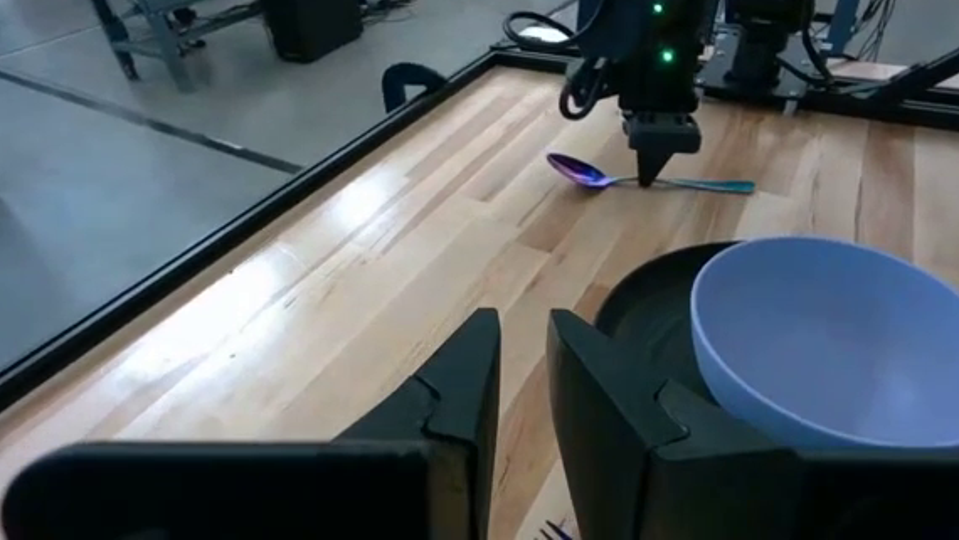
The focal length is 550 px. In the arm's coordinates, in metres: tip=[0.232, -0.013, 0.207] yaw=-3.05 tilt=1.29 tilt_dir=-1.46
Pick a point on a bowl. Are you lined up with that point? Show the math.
Bowl: pixel (853, 357)
Going straight down, the gripper lands: below the image
Gap right in the image ≈ 0.207 m
Gap up in the image ≈ 0.151 m
Image right, in the arm's axes = (cos(yaw), sin(yaw)) = (cos(-3.05), sin(-3.05)) = (-0.996, -0.091)
Image up, in the arm's axes = (-sin(yaw), cos(yaw)) = (0.091, -0.996)
Move = gap right · image right + gap up · image up = 0.207 · (-0.996, -0.091) + 0.151 · (0.091, -0.996) = (-0.192, -0.169) m
New position = tip + move = (0.232, -0.013) + (-0.192, -0.169) = (0.040, -0.182) m
Distance to move = √((-0.192)² + (-0.169)²) = 0.256 m
Lined up (within 0.02 m)? 0.256 ≥ 0.02, so no
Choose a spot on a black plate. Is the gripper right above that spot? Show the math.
Black plate: pixel (643, 313)
Going straight down, the gripper lands: below the image
Gap right in the image ≈ 0.093 m
Gap up in the image ≈ 0.209 m
Image right, in the arm's axes = (cos(yaw), sin(yaw)) = (cos(-3.05), sin(-3.05)) = (-0.996, -0.091)
Image up, in the arm's axes = (-sin(yaw), cos(yaw)) = (0.091, -0.996)
Move = gap right · image right + gap up · image up = 0.093 · (-0.996, -0.091) + 0.209 · (0.091, -0.996) = (-0.074, -0.217) m
New position = tip + move = (0.232, -0.013) + (-0.074, -0.217) = (0.158, -0.230) m
Distance to move = √((-0.074)² + (-0.217)²) = 0.229 m
Lined up (within 0.02 m)? 0.229 ≥ 0.02, so no
